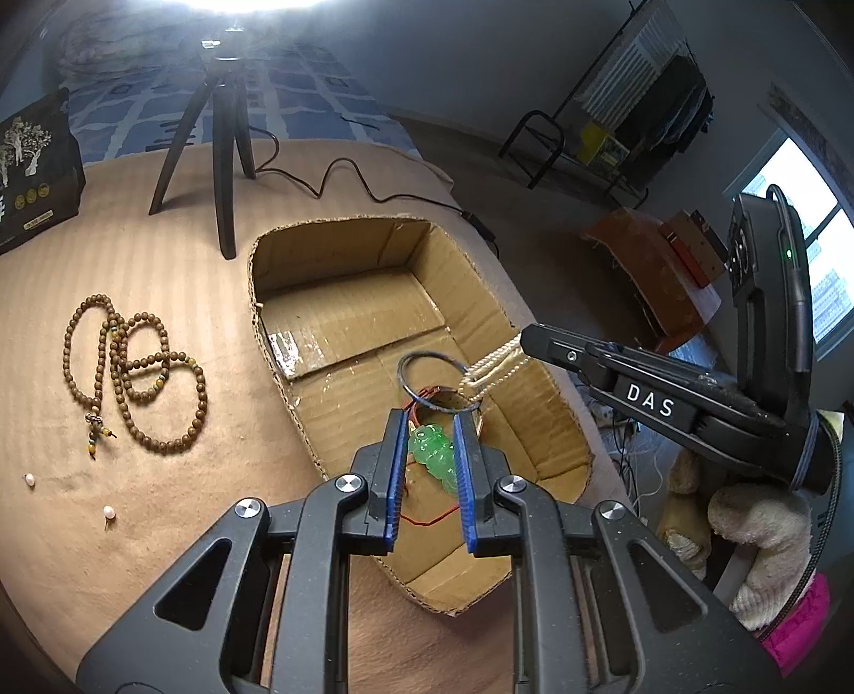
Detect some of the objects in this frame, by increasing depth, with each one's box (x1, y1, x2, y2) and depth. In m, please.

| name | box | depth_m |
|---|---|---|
| black tripod | [149, 56, 256, 259] | 0.191 |
| cardboard box | [249, 218, 593, 614] | 0.263 |
| cardboard box | [662, 210, 725, 281] | 1.256 |
| clothes rack | [499, 0, 649, 209] | 1.532 |
| cardboard box | [576, 121, 629, 174] | 1.577 |

